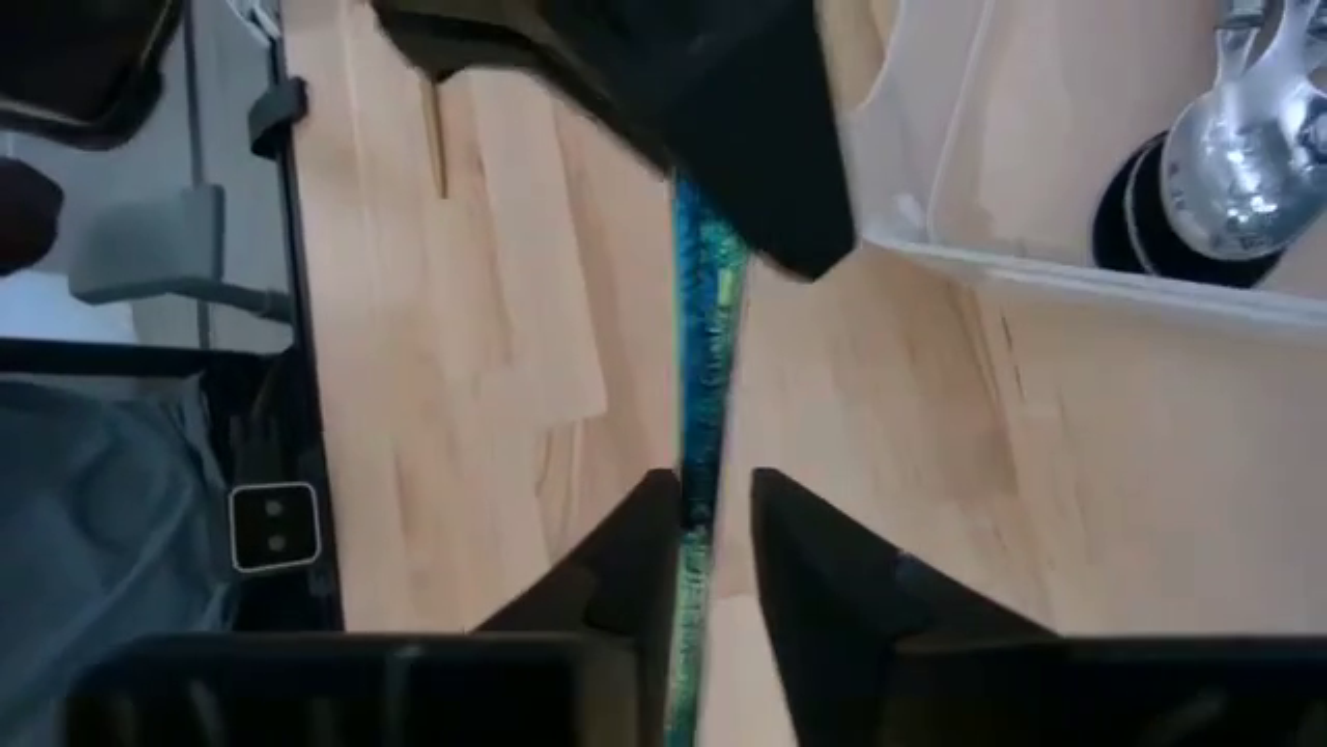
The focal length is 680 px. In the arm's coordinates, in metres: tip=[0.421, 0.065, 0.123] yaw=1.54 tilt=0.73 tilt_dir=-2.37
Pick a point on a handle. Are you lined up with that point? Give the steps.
Handle: at (701, 355)
Going straight down, the gripper lands at: (906, 477)
Offset right in the image ≈ -0.002 m
Offset up in the image ≈ 0.021 m
Image right, in the arm's axes = (cos(yaw), sin(yaw)) = (cos(1.54), sin(1.54)) = (0.031, 1.000)
Image up, in the arm's axes = (-sin(yaw), cos(yaw)) = (-1.000, 0.031)
Move = offset right · image right + offset up · image up = -0.002 · (0.031, 1.000) + 0.021 · (-1.000, 0.031) = (-0.021, -0.001) m
New position = tip + move = (0.421, 0.065) + (-0.021, -0.001) = (0.400, 0.064) m
Length of the move = √((-0.021)² + (-0.001)²) = 0.021 m
Lined up (within 0.02 m)? 0.021 ≥ 0.02, so no
